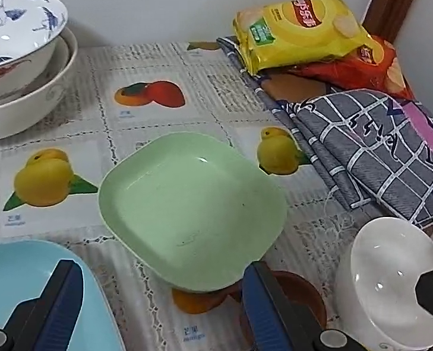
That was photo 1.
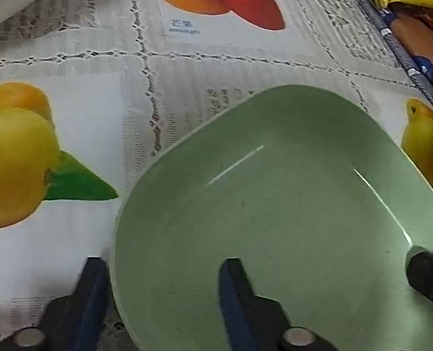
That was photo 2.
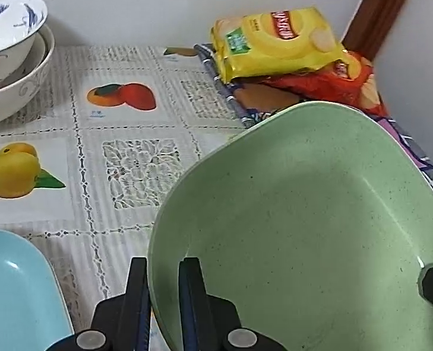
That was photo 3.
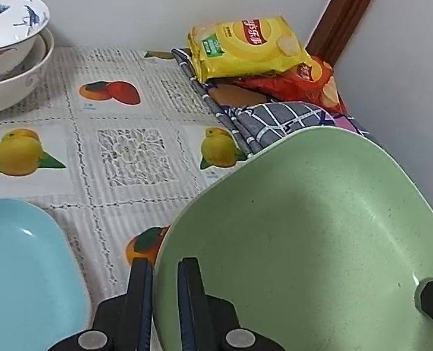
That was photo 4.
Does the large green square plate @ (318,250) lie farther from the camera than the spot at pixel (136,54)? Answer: No.
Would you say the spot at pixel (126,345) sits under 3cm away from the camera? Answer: No.
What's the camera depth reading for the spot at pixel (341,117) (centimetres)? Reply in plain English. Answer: The depth is 59.0cm.
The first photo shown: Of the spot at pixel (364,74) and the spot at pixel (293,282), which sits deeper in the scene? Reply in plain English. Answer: The more distant is the spot at pixel (364,74).
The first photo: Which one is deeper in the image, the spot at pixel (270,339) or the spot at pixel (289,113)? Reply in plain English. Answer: The spot at pixel (289,113), by depth.
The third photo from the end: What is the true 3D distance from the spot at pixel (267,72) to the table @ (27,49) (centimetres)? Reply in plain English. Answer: Best guess: 12.5cm.
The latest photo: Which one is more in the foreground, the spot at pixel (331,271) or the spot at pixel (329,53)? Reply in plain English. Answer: The spot at pixel (331,271) is closest.
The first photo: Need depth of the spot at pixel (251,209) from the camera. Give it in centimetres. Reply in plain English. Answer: 33.9cm.
